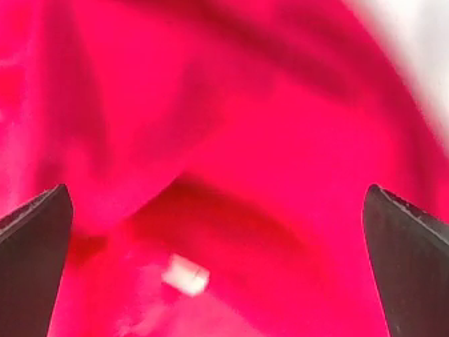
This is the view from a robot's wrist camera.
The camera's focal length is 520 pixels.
What distance along the pointing axis separates the jaws from the red cloth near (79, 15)?
Answer:
5.9 cm
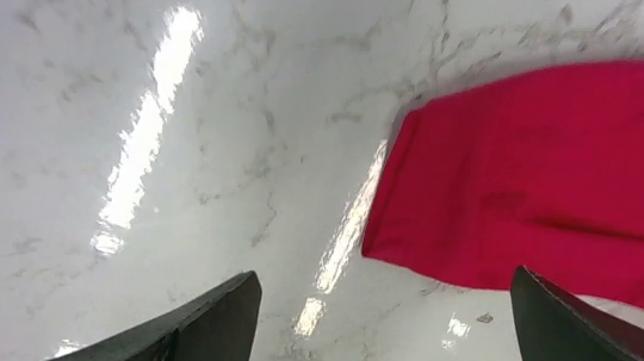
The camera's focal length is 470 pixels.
What distance along the pointing axis separates the jaws from the pink cloth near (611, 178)?
Answer:
10.8 cm
